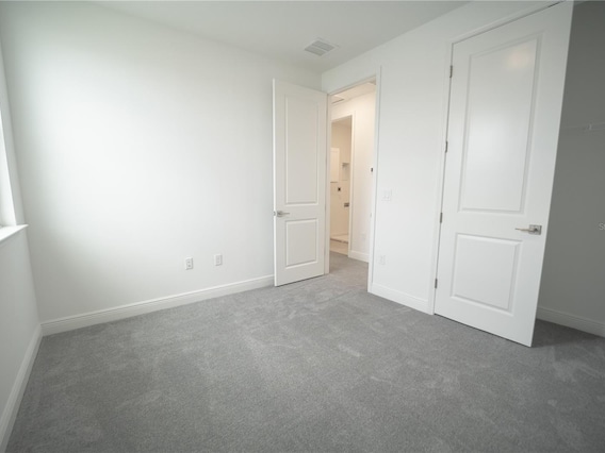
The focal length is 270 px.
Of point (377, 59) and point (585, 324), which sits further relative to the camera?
point (377, 59)

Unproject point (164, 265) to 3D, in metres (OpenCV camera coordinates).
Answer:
(-1.38, 0.39, 2.67)

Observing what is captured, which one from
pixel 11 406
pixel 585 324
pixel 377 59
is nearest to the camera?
pixel 11 406

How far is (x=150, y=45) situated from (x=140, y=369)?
269 cm

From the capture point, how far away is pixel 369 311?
8.92ft

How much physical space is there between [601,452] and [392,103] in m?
2.80

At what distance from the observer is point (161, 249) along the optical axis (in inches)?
104

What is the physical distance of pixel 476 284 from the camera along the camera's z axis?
237 centimetres

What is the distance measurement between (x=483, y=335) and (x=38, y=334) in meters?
3.59

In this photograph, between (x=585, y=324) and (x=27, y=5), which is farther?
(x=585, y=324)

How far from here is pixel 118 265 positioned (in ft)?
7.99

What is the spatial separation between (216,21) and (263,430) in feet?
10.2

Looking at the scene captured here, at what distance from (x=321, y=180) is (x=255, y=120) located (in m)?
1.11

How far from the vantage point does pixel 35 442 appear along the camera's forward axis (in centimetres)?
127

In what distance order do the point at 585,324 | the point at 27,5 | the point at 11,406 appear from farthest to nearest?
1. the point at 585,324
2. the point at 27,5
3. the point at 11,406

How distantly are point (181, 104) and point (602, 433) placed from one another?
145 inches

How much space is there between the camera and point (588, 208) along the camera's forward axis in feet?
7.55

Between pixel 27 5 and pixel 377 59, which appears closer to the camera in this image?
pixel 27 5

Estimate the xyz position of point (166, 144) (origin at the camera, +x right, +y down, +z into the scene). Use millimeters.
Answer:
(-1300, -786, 2548)

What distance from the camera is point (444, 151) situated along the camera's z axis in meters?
2.45

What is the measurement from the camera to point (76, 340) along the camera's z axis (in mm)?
2111

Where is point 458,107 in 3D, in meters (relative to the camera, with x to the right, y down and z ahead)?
(1.33, -1.01, 2.34)

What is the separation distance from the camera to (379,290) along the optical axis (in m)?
3.10
